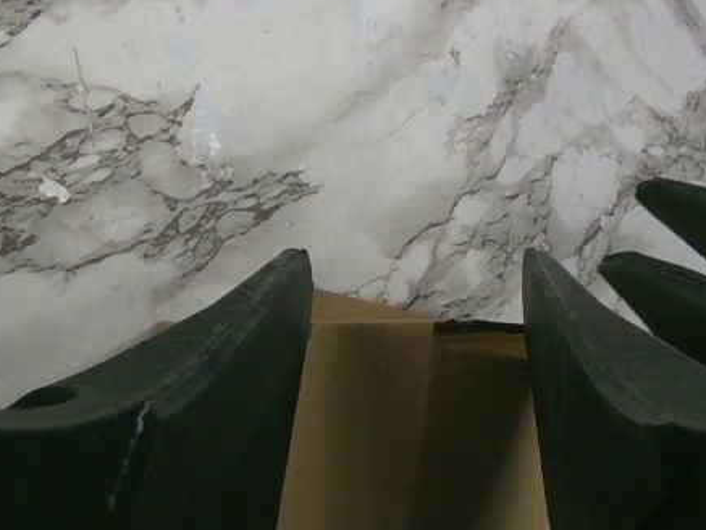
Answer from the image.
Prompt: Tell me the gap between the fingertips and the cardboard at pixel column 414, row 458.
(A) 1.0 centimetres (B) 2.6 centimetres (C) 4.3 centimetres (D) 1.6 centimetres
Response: C

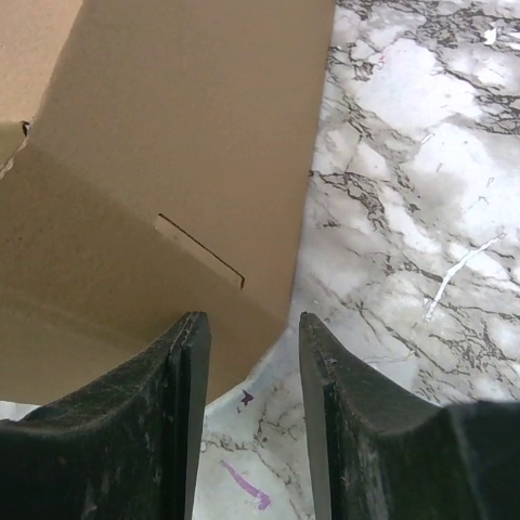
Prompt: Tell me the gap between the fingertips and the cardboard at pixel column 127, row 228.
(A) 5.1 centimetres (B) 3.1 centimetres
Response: A

